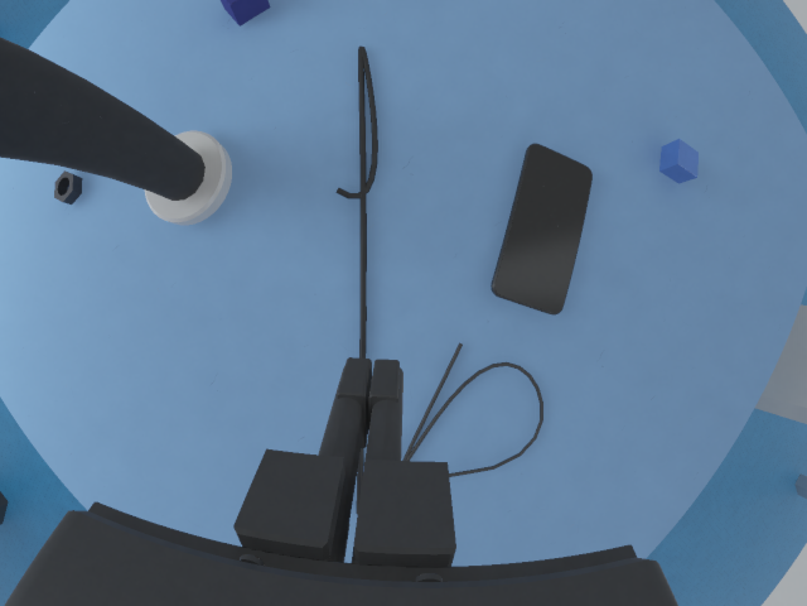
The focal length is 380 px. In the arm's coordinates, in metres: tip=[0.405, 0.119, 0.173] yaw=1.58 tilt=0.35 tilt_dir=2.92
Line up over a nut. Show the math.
Nut: at (63, 186)
Spot straight below the gripper: (372, 331)
Gap right in the picture ~ -0.362 m
Gap up in the picture ~ 0.140 m
Picture right, in the arm's axes = (cos(yaw), sin(yaw)) = (cos(1.58), sin(1.58)) = (-0.009, 1.000)
Picture up, in the arm's axes = (-sin(yaw), cos(yaw)) = (-1.000, -0.009)
Move = gap right * picture right + gap up * picture up = -0.362 * (-0.009, 1.000) + 0.140 * (-1.000, -0.009) = (-0.137, -0.363) m
Target = tip + move = (0.405, 0.119) + (-0.137, -0.363) = (0.268, -0.244) m
Distance to move = sqrt((-0.137)**2 + (-0.363)**2) = 0.388 m
Already lined up (within 0.02 m)? 0.388 >= 0.02, so no
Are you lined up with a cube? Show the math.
Cube: at (679, 162)
Spot straight below the gripper: (372, 331)
Gap right in the picture ~ 0.318 m
Gap up in the picture ~ 0.194 m
Picture right, in the arm's axes = (cos(yaw), sin(yaw)) = (cos(1.58), sin(1.58)) = (-0.009, 1.000)
Picture up, in the arm's axes = (-sin(yaw), cos(yaw)) = (-1.000, -0.009)
Move = gap right * picture right + gap up * picture up = 0.318 * (-0.009, 1.000) + 0.194 * (-1.000, -0.009) = (-0.197, 0.316) m
Target = tip + move = (0.405, 0.119) + (-0.197, 0.316) = (0.208, 0.435) m
Distance to move = sqrt((-0.197)**2 + 0.316**2) = 0.372 m
Lined up (within 0.02 m)? 0.372 >= 0.02, so no
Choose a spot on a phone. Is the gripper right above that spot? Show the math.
Phone: at (542, 231)
Spot straight below the gripper: (372, 331)
Gap right in the picture ~ 0.153 m
Gap up in the picture ~ 0.099 m
Picture right, in the arm's axes = (cos(yaw), sin(yaw)) = (cos(1.58), sin(1.58)) = (-0.009, 1.000)
Picture up, in the arm's axes = (-sin(yaw), cos(yaw)) = (-1.000, -0.009)
Move = gap right * picture right + gap up * picture up = 0.153 * (-0.009, 1.000) + 0.099 * (-1.000, -0.009) = (-0.100, 0.152) m
Target = tip + move = (0.405, 0.119) + (-0.100, 0.152) = (0.305, 0.271) m
Distance to move = sqrt((-0.100)**2 + 0.152**2) = 0.182 m
Lined up (within 0.02 m)? 0.182 >= 0.02, so no
